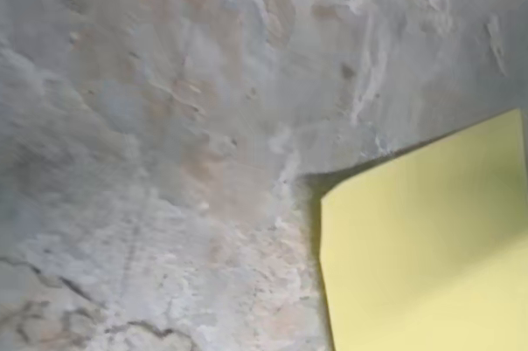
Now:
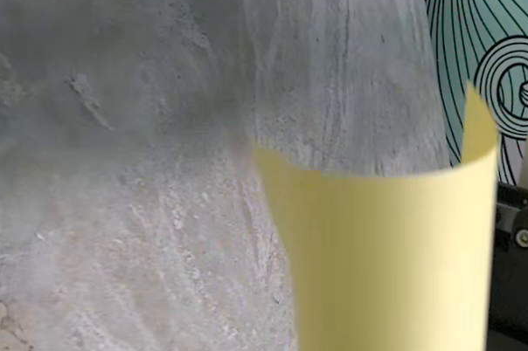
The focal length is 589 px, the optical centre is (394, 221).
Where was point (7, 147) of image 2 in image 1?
[433, 75]
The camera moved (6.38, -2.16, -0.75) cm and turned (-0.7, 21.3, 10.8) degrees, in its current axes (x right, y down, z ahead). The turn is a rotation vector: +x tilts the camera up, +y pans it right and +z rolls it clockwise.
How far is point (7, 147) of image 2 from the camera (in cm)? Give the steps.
In image 1: (433, 75)
Lens distortion: small, but non-square pixels can throw off triangulation
Estimated depth: about 20.7 cm
